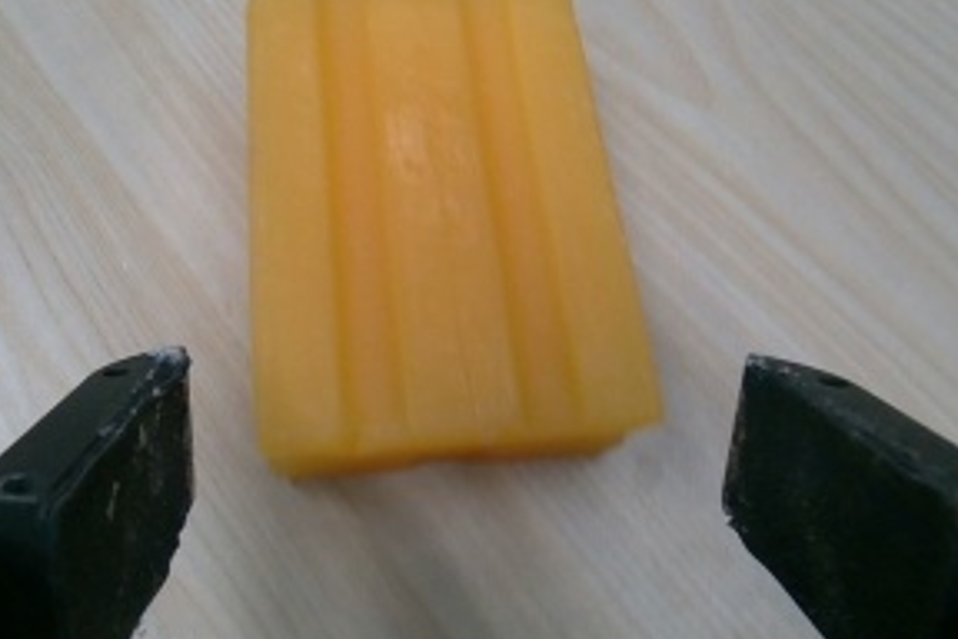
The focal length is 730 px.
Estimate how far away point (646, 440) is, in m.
0.157
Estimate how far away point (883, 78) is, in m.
0.190
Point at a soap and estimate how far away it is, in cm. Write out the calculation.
Location: (440, 201)
Endpoints: (250, 226), (615, 193)
Apparent span = sqrt((615 - 250)^2 + (226 - 193)^2) = 366 px
Actual span ≈ 7.1 cm
Depth = focal length * actual span / apparent span = 730 * 7.1 / 366 = 14.2 cm
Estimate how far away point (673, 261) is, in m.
0.169
